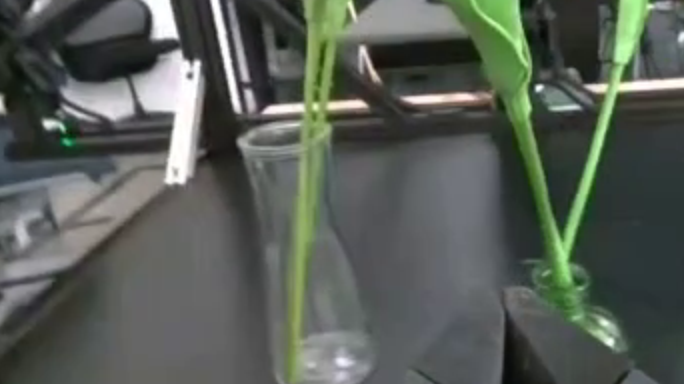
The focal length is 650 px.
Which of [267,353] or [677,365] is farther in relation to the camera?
[267,353]

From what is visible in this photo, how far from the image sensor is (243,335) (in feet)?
1.440

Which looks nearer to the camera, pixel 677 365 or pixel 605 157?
pixel 677 365

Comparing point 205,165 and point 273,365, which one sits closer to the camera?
point 273,365

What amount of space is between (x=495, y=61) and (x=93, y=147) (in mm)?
787

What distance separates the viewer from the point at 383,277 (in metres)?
0.479

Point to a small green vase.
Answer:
(575, 313)

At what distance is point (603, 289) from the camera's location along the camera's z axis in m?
0.416

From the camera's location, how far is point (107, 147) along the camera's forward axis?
0.889 m

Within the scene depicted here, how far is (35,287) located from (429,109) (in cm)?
47.8

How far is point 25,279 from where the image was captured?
538 mm

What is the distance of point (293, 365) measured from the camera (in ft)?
1.214

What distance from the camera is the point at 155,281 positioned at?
53.4cm

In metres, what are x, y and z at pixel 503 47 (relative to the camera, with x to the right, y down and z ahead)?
(0.047, -0.042, 0.186)

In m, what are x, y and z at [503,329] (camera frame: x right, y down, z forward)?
(0.022, 0.018, 0.085)

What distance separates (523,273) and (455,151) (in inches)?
10.80

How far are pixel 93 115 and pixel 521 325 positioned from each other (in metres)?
0.940

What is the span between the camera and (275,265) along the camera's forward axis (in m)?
0.359
